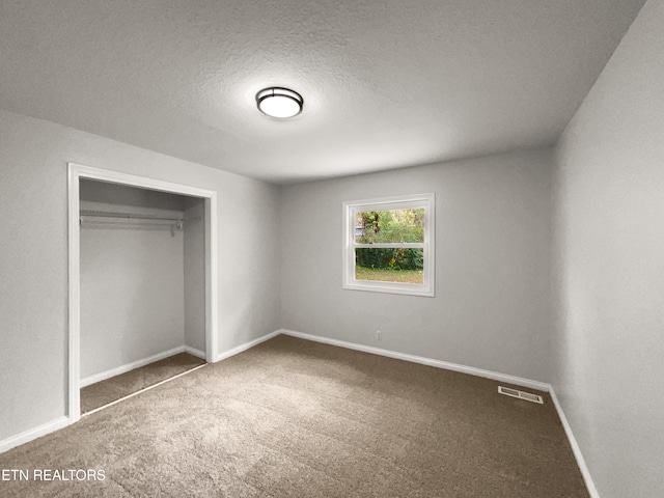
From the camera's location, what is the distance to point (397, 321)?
3703 mm

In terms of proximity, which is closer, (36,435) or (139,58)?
(139,58)

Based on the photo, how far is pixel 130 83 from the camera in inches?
67.6

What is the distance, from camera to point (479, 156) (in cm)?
312

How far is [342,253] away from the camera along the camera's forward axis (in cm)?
412

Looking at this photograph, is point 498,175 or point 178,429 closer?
point 178,429

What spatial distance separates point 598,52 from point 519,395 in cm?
278

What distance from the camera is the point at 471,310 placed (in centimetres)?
324

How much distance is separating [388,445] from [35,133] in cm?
353

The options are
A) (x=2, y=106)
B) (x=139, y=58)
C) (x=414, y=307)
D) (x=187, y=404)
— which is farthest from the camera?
(x=414, y=307)

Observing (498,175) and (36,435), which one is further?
(498,175)

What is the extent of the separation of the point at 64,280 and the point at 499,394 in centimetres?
399

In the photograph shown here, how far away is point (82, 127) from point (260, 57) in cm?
190

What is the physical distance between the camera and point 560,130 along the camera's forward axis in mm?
2412

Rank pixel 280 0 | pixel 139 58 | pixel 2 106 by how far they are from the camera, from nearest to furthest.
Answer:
1. pixel 280 0
2. pixel 139 58
3. pixel 2 106

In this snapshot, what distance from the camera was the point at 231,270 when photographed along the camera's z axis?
3.85 m

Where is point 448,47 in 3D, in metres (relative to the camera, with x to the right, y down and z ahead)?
(0.56, -0.98, 1.39)

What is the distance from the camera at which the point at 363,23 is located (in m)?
1.24

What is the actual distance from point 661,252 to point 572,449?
5.86 ft

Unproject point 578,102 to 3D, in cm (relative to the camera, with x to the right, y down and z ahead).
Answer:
(166, -99, 194)

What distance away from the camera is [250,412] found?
253 cm

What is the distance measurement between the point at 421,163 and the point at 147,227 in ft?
11.3

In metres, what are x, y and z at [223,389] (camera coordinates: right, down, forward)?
(-1.10, 1.43, 2.92)
